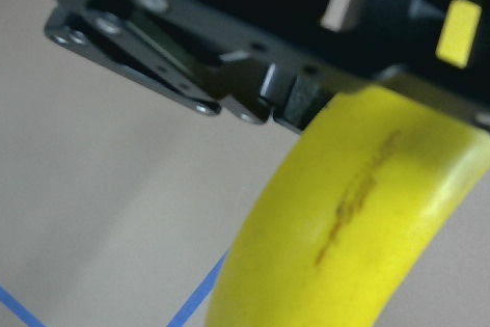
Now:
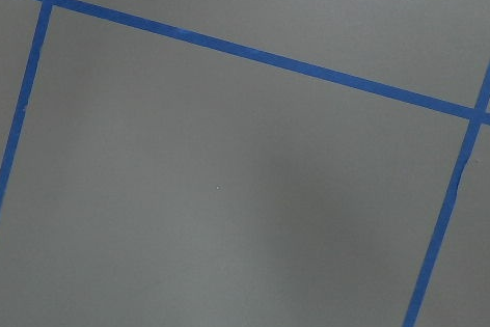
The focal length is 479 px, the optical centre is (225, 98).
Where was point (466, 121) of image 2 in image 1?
out of view
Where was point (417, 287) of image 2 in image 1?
out of view
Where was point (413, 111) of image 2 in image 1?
out of view
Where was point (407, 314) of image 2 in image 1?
out of view
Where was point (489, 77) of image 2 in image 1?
out of view
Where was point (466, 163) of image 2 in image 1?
out of view
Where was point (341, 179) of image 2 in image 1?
out of view
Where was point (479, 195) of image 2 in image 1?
out of view
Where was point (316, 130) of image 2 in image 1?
out of view
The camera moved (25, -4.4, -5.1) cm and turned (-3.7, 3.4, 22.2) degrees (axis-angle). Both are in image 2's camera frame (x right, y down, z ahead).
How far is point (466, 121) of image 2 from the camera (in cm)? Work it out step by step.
Match in image 1: out of view, so can't triangulate
Estimated depth ≈ 41.6 cm
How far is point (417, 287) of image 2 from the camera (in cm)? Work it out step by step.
Match in image 1: out of view, so can't triangulate
Estimated depth ≈ 42.8 cm
